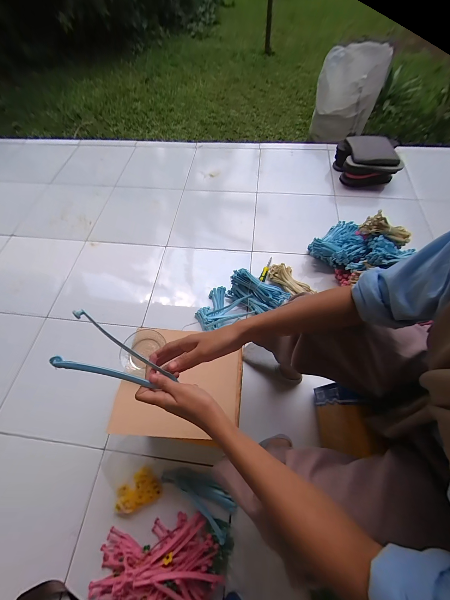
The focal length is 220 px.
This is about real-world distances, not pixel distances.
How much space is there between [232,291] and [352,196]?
81.1cm

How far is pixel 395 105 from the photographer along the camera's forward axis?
1.45 meters

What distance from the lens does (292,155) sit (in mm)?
1243

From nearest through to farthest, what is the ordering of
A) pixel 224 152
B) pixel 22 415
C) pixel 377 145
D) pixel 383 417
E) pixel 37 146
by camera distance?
pixel 383 417
pixel 22 415
pixel 377 145
pixel 224 152
pixel 37 146

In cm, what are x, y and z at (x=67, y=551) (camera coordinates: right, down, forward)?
(-40.6, 64.9, 57.1)

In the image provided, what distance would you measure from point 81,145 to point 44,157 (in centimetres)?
36.4

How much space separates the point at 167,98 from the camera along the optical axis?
1979 millimetres

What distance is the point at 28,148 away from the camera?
143.5 centimetres

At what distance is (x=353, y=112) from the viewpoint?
122.8 centimetres

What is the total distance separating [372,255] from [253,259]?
1.436 ft

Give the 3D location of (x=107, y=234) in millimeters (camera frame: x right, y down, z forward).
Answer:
(-791, -439, 1497)

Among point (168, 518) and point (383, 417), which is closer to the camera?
point (383, 417)

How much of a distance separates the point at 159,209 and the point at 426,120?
6.076 ft

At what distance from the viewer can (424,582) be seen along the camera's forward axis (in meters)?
0.18

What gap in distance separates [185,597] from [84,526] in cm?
31.7

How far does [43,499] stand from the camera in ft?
2.05

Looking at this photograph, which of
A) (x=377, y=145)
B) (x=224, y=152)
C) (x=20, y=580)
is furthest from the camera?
(x=224, y=152)

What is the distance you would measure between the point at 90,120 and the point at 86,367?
2428 mm

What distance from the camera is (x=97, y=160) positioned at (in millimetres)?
1402

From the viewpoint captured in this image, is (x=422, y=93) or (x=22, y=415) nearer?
(x=22, y=415)

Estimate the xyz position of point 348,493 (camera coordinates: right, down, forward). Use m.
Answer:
(0.172, 0.270, 0.310)

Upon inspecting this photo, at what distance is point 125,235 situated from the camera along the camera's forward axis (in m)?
1.53

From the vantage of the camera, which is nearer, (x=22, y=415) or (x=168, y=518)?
(x=168, y=518)
